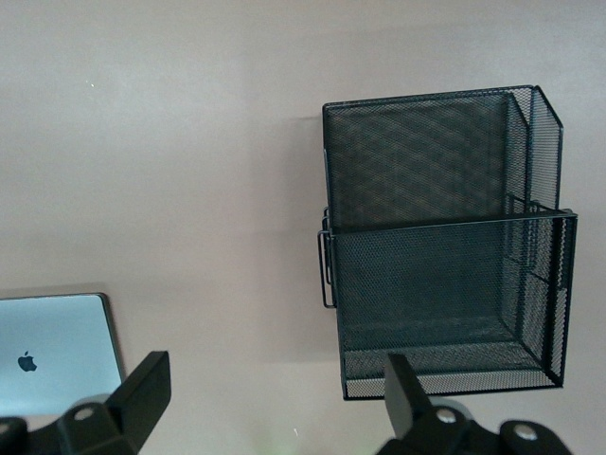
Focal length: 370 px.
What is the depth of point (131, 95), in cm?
49.9
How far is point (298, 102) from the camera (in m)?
0.492
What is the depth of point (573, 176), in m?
0.497
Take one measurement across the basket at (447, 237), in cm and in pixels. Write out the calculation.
True span: about 36.8 cm
Opposite edges: (437, 94), (459, 393)
Span in the image = sqrt((459 - 437)^2 + (393 - 94)^2) = 300 px
